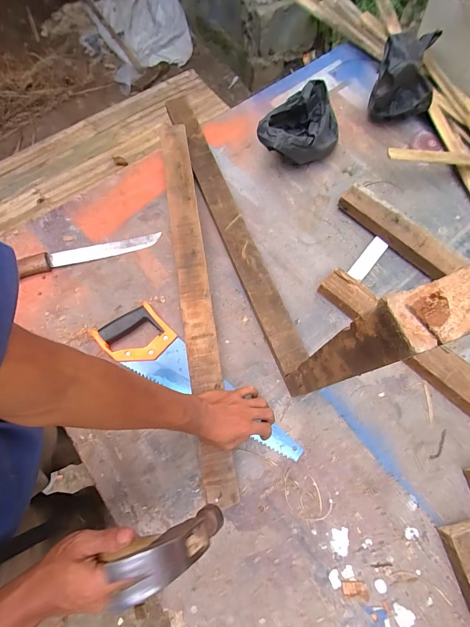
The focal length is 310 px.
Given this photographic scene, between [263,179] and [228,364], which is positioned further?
[263,179]

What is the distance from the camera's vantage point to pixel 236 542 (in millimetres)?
491

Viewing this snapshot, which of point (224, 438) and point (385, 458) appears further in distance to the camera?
point (385, 458)

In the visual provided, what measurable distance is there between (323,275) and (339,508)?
1.397 ft

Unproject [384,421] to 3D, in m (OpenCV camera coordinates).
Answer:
(0.271, 0.196, 0.555)

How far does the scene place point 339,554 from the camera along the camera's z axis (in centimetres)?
48.4

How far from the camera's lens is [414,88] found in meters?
0.694

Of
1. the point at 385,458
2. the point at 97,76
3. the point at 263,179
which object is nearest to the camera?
the point at 385,458

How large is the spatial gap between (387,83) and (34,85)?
2.005 meters

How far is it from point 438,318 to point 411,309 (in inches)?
0.54

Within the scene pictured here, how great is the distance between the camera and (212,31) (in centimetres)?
187.4

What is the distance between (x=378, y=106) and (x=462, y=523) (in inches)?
34.31

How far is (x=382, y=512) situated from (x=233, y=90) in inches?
86.66

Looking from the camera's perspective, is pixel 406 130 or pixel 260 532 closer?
pixel 260 532

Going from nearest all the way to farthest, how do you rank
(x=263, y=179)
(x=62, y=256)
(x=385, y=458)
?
(x=385, y=458)
(x=62, y=256)
(x=263, y=179)

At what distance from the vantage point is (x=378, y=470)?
20.71 inches

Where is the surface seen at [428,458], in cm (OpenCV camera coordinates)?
(33.5, 25.0, 52.8)

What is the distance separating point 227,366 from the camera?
586 millimetres

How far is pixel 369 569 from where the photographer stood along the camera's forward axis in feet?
1.563

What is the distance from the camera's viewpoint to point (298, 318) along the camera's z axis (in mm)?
624

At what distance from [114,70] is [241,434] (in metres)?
2.385

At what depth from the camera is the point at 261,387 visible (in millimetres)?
573

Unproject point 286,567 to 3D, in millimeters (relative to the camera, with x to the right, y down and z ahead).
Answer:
(80, 396, 477)
